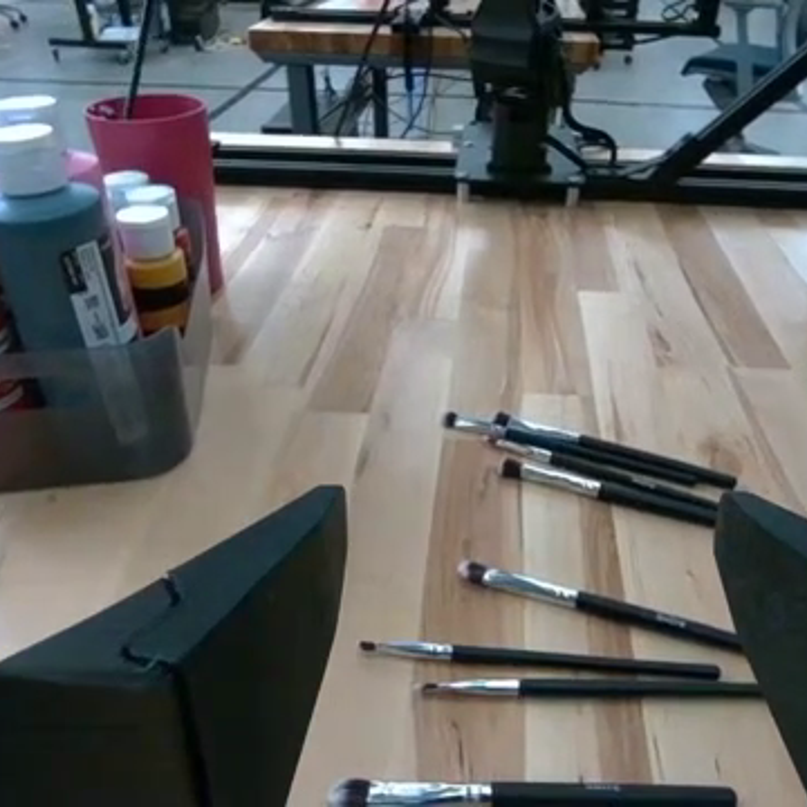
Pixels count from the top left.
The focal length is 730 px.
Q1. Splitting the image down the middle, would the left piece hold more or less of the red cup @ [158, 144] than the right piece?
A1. More.

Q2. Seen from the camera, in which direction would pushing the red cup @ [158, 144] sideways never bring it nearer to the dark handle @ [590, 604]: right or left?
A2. Left.

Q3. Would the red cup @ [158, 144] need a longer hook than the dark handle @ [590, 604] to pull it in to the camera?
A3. Yes.

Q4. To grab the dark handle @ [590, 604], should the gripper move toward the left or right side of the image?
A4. Right.

